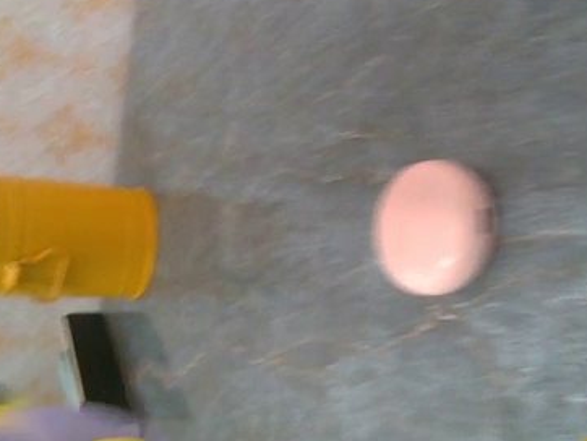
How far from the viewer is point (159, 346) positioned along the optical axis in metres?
0.48

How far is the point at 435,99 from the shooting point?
0.25m

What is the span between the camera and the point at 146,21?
57.1 centimetres

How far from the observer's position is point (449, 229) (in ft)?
0.69

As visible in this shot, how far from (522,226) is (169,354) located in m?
0.32

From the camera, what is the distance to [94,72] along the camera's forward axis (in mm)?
669

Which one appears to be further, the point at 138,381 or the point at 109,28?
the point at 109,28

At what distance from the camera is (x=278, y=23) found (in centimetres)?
36.6

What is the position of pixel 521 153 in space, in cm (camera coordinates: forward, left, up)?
(21.1, -7.8, 2.3)

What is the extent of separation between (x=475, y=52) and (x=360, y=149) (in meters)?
0.07

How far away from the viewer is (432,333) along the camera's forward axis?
0.792ft

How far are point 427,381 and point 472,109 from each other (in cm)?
10.6

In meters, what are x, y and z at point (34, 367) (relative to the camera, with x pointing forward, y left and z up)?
(0.678, 0.265, -0.152)

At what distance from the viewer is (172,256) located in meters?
0.48

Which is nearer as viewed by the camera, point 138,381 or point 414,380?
point 414,380

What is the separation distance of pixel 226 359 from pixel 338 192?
0.473ft

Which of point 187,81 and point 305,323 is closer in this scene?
point 305,323
